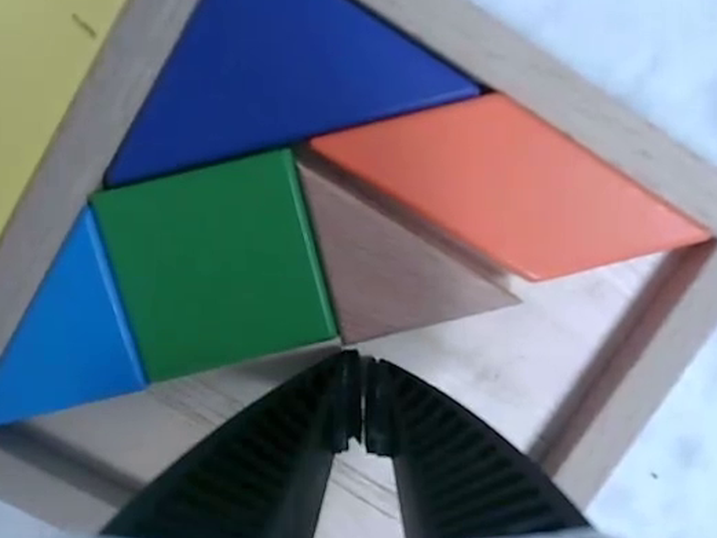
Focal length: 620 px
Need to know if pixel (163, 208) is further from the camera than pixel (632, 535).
no
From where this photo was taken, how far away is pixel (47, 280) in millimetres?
113mm
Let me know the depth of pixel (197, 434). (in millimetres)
126mm
